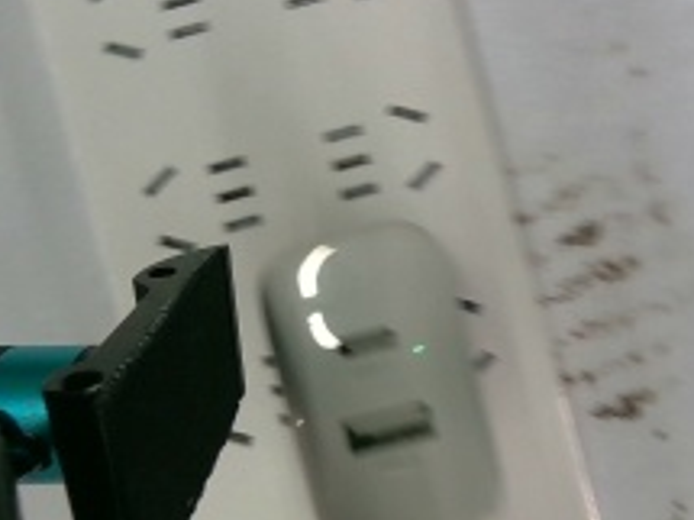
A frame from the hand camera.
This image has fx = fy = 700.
the white USB charger near 392,389 range from camera: 15 centimeters
the surface at 582,373–the surface at 411,447 distance: 5 centimeters
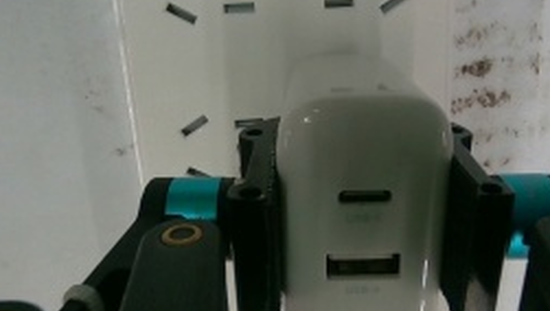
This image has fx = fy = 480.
the white charger near 364,215 range from camera: 9 centimeters
the surface at 439,202–the surface at 123,88 distance: 10 centimeters
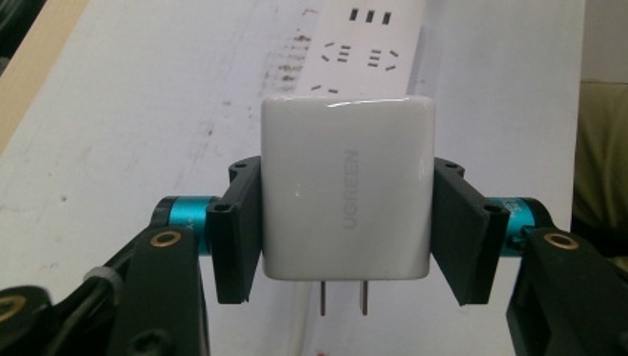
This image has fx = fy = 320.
the white charger near 347,199 range from camera: 9 centimeters
the surface at 562,80–the white charger near 347,199 distance: 27 centimeters
